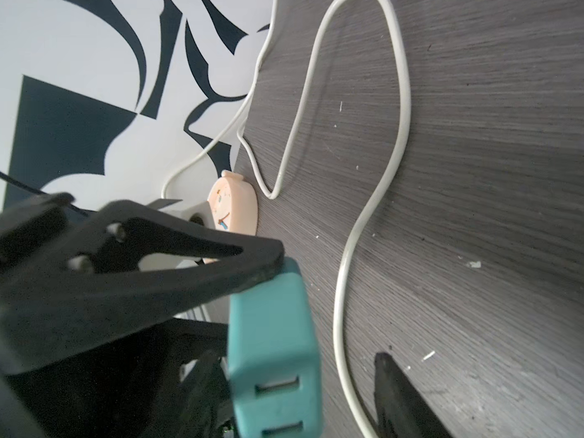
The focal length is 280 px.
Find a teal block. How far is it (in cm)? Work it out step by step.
Pixel: (274, 350)
Edges: (227, 361), (319, 349)
Size in pixels = sqrt((319 - 227)**2 + (361 - 349)**2) = 93 px
Real size ~ 2.5 cm
Distance = focal length * real size / size in pixels = 280 * 2.5 / 93 = 7.5 cm
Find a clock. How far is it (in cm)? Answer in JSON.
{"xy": [232, 196], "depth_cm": 36.2}
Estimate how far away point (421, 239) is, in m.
0.18
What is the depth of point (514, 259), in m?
0.14
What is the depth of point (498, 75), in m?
0.15
